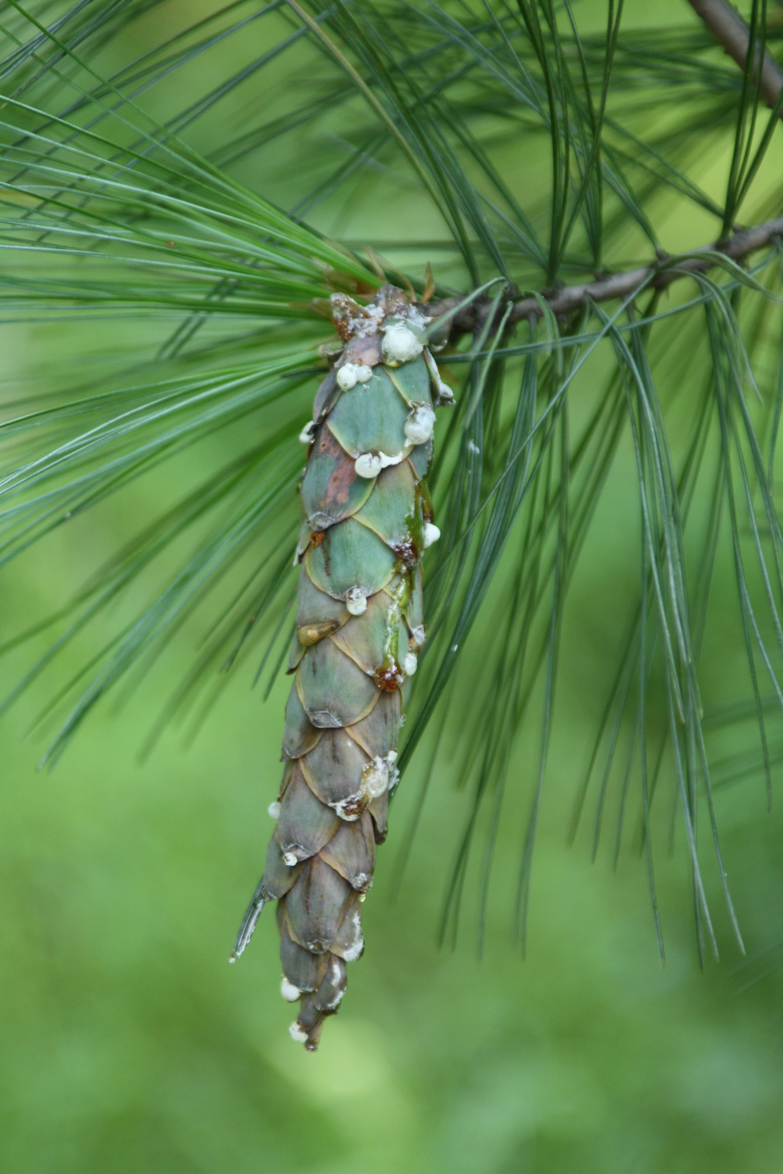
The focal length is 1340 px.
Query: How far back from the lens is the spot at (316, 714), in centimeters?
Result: 24.0 cm
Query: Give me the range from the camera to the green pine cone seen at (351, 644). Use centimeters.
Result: 24.0 cm
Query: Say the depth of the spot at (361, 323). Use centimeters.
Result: 25.3 cm
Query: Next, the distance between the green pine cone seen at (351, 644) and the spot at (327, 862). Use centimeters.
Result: 4.0 cm
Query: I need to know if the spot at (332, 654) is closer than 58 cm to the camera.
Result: yep
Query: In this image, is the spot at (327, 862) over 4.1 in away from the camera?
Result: yep
